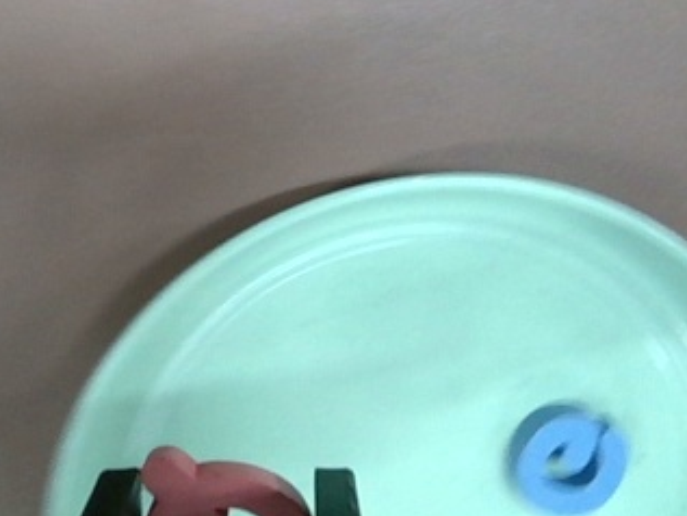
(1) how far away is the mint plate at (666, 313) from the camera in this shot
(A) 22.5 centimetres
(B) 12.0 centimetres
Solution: (A)
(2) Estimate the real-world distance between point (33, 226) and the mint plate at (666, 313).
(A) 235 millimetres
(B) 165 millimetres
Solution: (B)
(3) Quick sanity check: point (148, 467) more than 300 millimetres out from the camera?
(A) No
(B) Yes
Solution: (A)
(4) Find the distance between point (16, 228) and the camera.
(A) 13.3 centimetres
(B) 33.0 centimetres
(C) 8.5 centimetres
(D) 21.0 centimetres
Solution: (D)
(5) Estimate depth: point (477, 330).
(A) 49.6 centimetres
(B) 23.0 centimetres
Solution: (B)
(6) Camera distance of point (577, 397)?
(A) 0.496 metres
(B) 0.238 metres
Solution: (B)
